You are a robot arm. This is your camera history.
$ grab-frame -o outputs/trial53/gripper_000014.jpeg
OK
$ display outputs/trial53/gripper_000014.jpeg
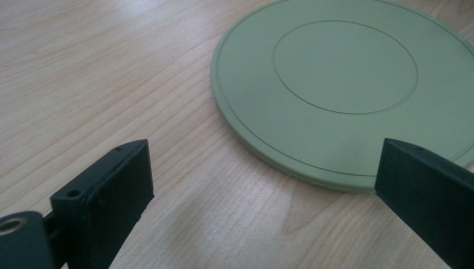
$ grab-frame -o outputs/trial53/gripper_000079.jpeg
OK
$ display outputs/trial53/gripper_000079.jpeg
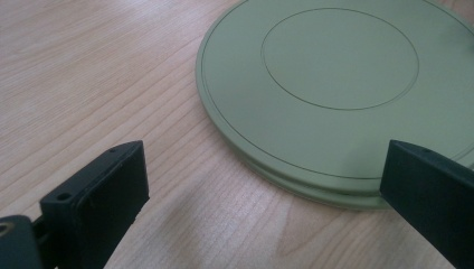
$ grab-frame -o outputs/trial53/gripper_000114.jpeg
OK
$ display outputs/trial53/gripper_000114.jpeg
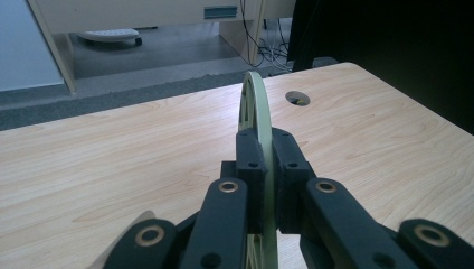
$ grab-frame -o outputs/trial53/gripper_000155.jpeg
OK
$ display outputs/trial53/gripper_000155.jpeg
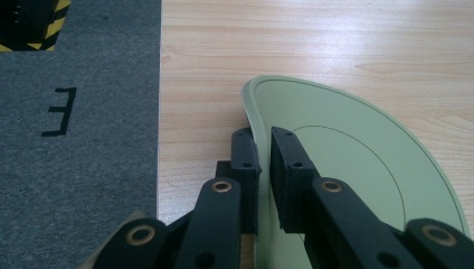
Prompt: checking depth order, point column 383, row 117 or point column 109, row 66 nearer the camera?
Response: point column 383, row 117

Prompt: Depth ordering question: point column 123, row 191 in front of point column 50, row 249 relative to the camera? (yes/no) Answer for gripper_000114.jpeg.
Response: no

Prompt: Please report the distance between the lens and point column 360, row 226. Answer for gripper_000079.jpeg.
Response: about 10.4 centimeters

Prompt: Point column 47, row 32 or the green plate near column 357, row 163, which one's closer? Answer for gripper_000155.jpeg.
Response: the green plate near column 357, row 163

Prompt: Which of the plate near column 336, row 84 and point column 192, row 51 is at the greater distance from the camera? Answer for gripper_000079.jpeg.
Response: point column 192, row 51

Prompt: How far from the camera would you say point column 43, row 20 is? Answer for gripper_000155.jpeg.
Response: about 103.4 centimeters

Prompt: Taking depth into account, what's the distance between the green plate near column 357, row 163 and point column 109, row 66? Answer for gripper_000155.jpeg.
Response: about 103.7 centimeters

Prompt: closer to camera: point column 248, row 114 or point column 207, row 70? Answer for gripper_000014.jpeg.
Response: point column 248, row 114

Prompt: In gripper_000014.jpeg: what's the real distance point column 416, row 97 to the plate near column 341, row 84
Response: about 4.1 centimeters

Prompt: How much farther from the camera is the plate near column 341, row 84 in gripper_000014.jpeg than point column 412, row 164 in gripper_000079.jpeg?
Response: 7.0 centimeters

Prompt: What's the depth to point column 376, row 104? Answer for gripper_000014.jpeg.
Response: about 13.4 centimeters

